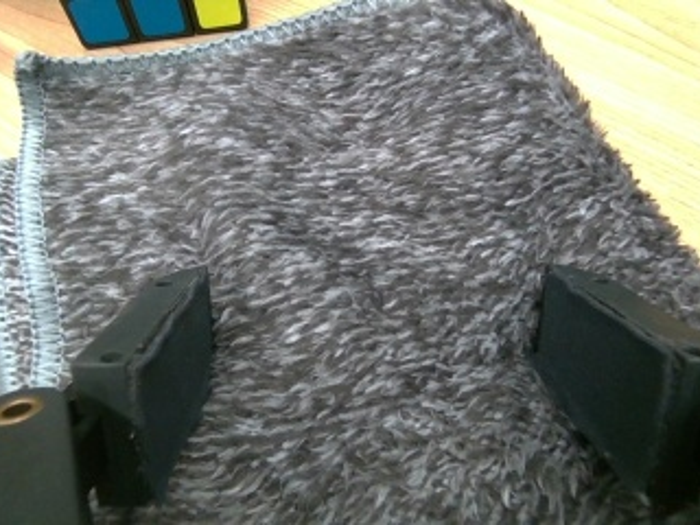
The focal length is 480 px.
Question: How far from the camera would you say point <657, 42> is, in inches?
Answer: approx. 6.6 in

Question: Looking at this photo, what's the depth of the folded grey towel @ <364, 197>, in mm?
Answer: approx. 111 mm

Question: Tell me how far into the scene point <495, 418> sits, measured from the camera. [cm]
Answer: approx. 8.6 cm

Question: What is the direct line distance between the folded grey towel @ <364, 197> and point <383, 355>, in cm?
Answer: approx. 3.9 cm

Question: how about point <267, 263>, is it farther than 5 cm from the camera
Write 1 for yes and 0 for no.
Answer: 1

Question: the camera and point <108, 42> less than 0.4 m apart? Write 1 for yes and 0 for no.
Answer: 1

